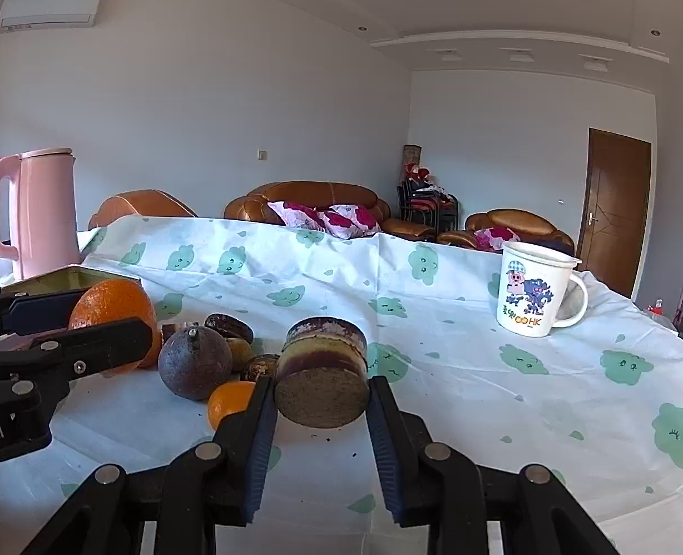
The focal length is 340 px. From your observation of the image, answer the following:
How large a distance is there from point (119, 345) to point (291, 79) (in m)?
3.575

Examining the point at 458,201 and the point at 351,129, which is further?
the point at 458,201

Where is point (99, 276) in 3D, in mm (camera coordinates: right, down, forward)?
(-268, -6, 311)

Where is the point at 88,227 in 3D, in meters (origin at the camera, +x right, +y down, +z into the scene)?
(-1.818, -0.394, 1.958)

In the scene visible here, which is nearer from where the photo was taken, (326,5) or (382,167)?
(326,5)

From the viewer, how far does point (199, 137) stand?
2496mm

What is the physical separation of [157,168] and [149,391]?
262.5 cm

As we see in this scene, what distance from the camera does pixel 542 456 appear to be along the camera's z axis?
17.0cm

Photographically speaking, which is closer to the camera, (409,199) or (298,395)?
(298,395)

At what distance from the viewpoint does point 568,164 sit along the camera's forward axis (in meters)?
3.354

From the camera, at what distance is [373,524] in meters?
0.125

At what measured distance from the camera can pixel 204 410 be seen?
0.196 meters

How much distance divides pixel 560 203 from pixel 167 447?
4.469m

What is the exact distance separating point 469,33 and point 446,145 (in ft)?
5.553

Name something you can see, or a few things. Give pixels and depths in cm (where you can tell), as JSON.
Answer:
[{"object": "short layered cylinder", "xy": [321, 376], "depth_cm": 10.4}, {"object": "dark purple fruit", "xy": [194, 366], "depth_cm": 18.9}, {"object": "small orange", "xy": [228, 404]}]

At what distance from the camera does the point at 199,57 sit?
2267 mm

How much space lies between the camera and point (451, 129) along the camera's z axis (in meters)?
4.267

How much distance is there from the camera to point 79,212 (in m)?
1.882
